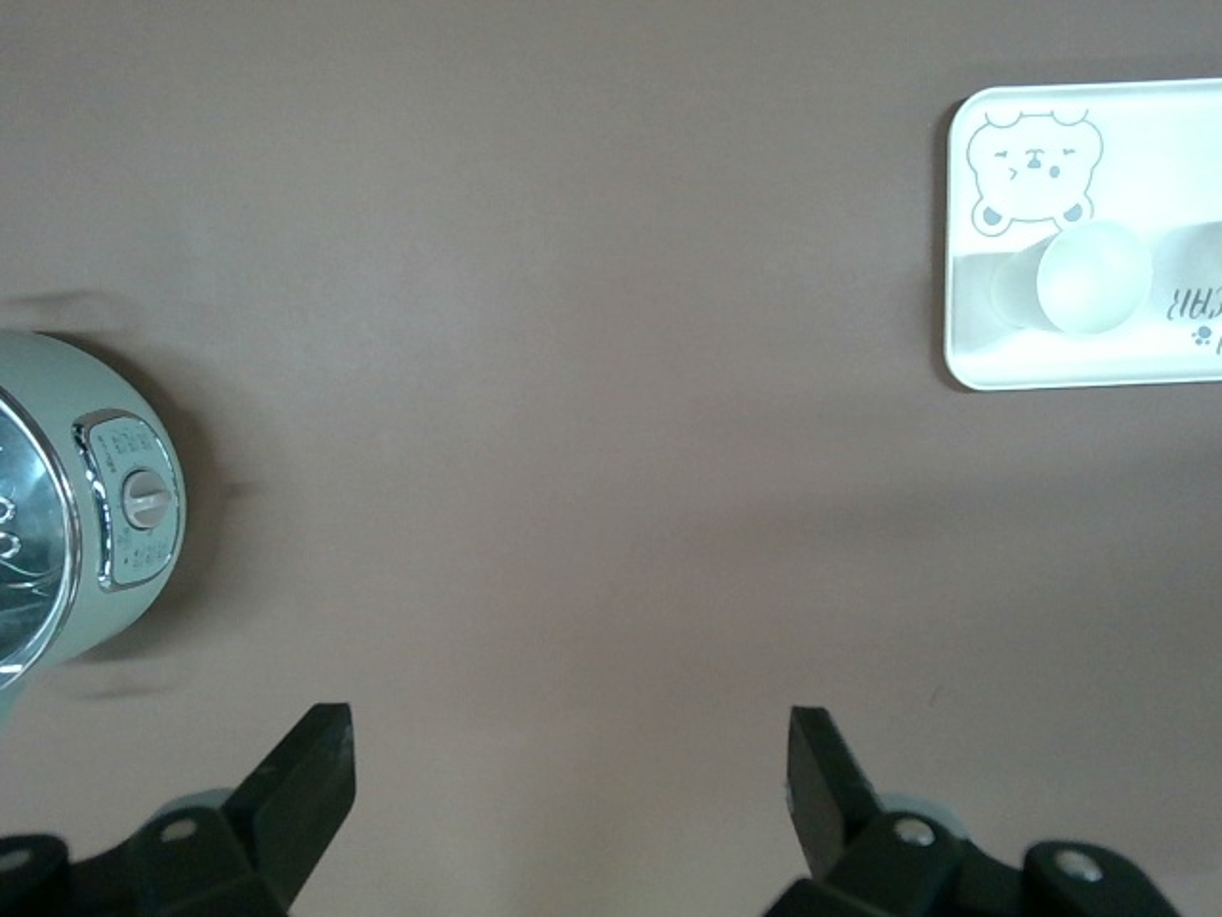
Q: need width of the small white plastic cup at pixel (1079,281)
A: 2.7 inches
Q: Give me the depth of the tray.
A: 21.9 inches
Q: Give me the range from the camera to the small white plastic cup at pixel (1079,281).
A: 19.6 inches
